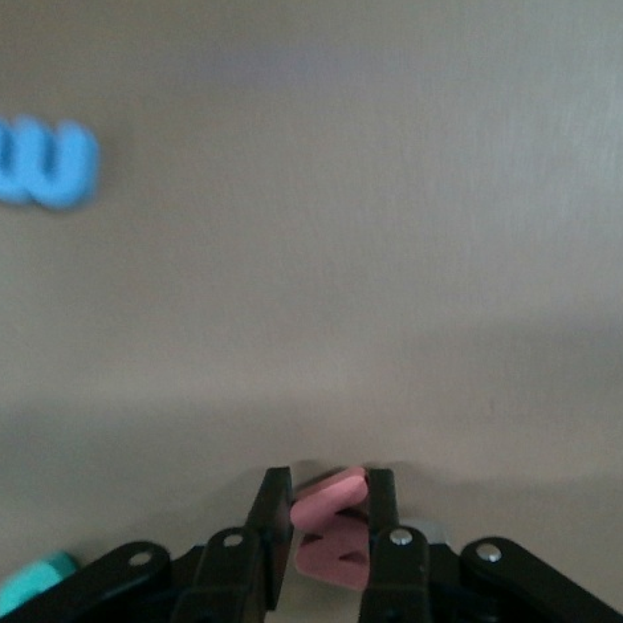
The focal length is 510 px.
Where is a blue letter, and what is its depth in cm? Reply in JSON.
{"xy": [31, 161], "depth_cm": 15.9}
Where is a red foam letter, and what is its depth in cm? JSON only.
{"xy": [334, 513], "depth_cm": 15.4}
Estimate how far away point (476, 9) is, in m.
0.162
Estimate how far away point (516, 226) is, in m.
0.163
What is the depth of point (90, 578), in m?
0.101
